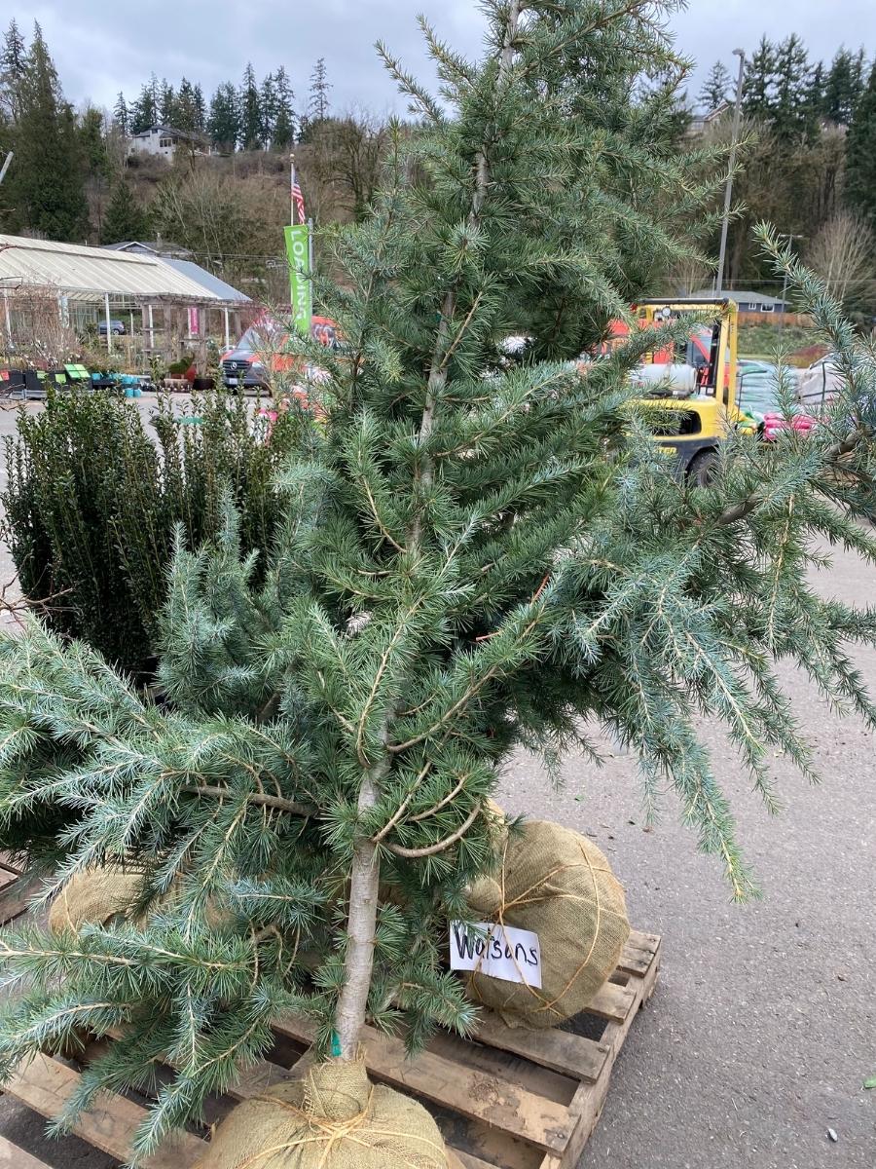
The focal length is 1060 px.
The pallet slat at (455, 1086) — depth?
2.96 m
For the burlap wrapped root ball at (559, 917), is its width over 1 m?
no
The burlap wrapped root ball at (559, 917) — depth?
3.05 m
